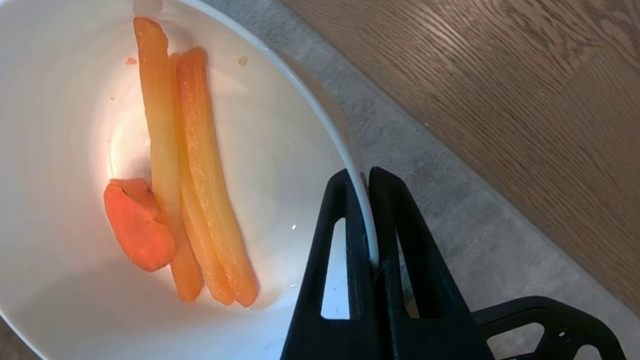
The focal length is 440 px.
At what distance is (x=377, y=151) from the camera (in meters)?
0.723

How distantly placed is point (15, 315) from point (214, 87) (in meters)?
0.091

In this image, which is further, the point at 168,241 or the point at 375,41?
the point at 375,41

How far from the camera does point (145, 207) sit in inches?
5.55

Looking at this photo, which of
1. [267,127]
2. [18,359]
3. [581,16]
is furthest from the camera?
[18,359]

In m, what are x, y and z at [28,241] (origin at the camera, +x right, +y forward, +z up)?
(-0.091, 0.138, -0.019)

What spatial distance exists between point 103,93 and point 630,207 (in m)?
0.838

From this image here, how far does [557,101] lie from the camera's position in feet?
2.302

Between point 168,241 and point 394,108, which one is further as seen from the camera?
point 394,108

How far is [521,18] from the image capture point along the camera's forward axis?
0.680m

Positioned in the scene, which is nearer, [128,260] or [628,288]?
[128,260]

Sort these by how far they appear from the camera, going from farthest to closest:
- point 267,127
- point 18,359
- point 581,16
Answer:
point 18,359 → point 581,16 → point 267,127

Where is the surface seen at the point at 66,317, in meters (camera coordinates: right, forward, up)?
(-0.081, 0.140, -0.044)

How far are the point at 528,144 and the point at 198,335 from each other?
70.0 cm

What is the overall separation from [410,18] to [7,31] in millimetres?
663

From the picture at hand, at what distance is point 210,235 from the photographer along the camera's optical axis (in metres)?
0.146

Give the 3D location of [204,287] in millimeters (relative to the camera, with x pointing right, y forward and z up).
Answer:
(-42, 159, -39)

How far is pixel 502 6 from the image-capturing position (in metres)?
0.679

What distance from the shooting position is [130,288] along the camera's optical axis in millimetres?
155

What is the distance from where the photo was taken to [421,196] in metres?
0.743

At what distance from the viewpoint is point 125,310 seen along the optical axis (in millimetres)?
150

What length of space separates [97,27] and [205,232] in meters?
0.067

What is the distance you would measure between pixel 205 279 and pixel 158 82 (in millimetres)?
67
